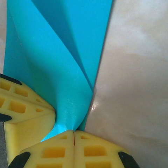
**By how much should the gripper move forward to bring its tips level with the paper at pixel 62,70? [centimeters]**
1.0 centimeters

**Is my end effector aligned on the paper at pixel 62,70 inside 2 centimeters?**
no

